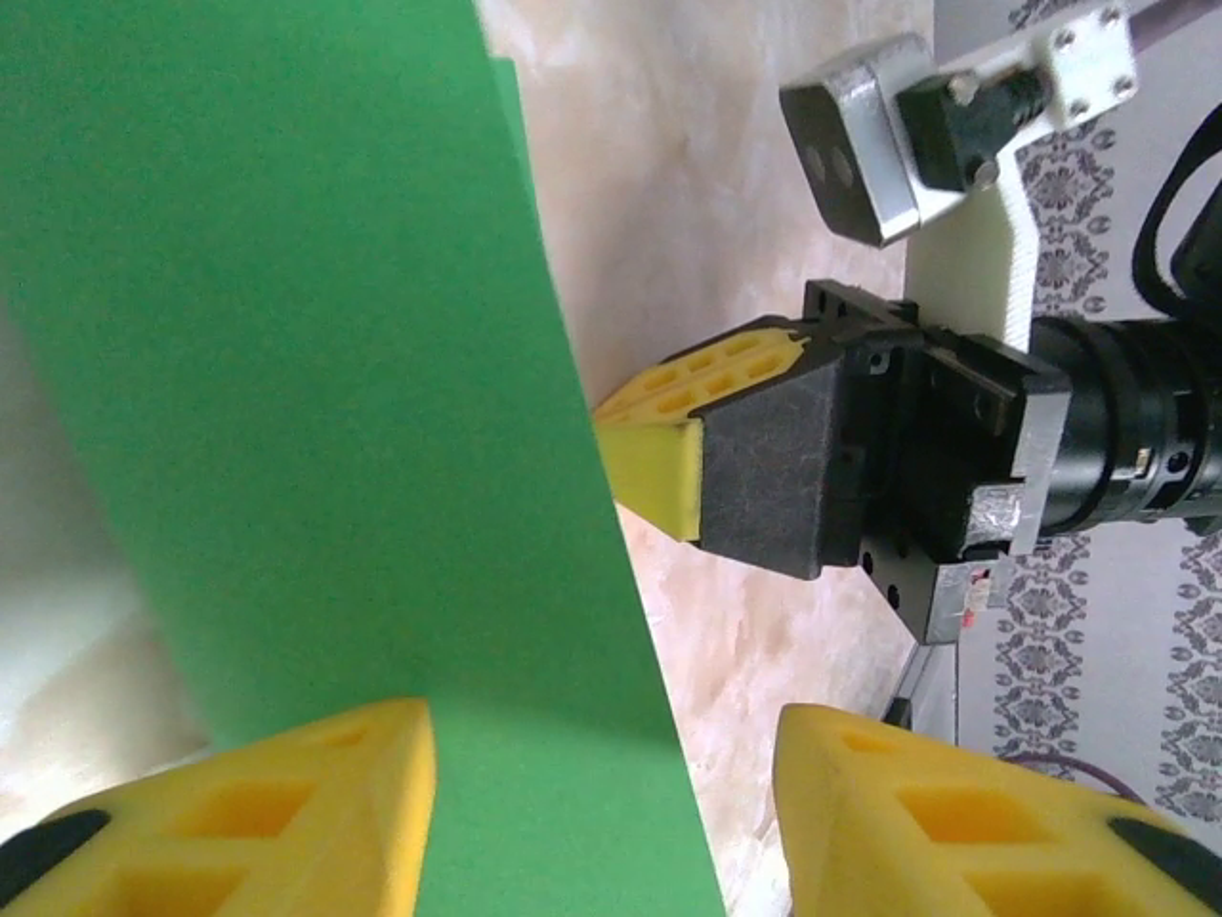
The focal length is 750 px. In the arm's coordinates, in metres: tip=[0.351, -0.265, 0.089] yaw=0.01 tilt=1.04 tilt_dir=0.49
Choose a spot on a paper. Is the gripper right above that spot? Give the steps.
Paper: pixel (308, 383)
Spot straight below the gripper: (557, 726)
Gap right in the image ≈ -0.024 m
Gap up in the image ≈ 0.044 m
Image right, in the arm's axes = (cos(yaw), sin(yaw)) = (cos(0.01), sin(0.01)) = (1.000, 0.010)
Image up, in the arm's axes = (-sin(yaw), cos(yaw)) = (-0.010, 1.000)
Move = gap right × image right + gap up × image up = -0.024 × (1.000, 0.010) + 0.044 × (-0.010, 1.000) = (-0.024, 0.044) m
New position = tip + move = (0.351, -0.265) + (-0.024, 0.044) = (0.327, -0.221) m
Distance to move = √((-0.024)² + 0.044²) = 0.050 m
Lined up (within 0.02 m)? 0.050 ≥ 0.02, so no
